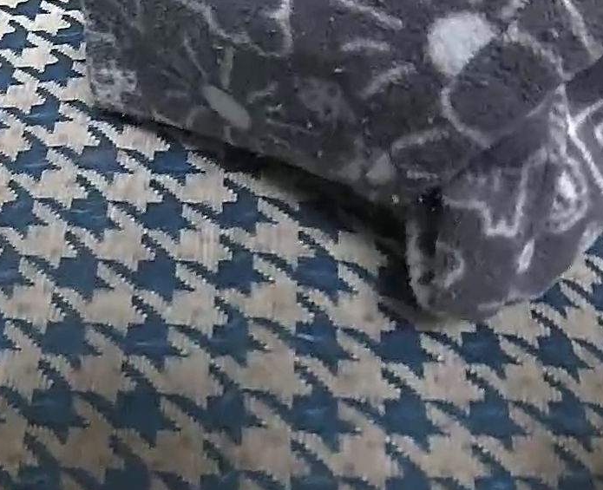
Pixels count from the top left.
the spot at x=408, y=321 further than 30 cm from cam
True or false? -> false
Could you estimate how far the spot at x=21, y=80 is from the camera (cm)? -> 22.2
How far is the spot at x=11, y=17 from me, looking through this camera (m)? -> 0.246
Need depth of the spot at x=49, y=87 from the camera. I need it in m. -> 0.220
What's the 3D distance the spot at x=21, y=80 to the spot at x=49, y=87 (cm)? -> 1.4
